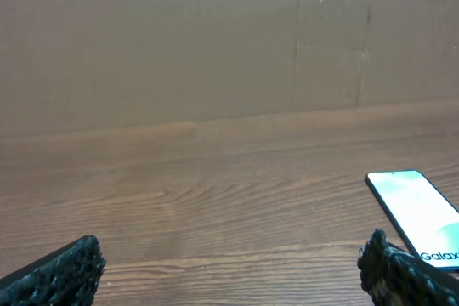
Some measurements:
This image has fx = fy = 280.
is the phone near (443, 239) left of the jaws
a. Yes
b. No
b. No
Tell me the distance between the camera and the phone near (443, 239).
a. 45 cm
b. 70 cm
c. 18 cm
d. 28 cm
d. 28 cm
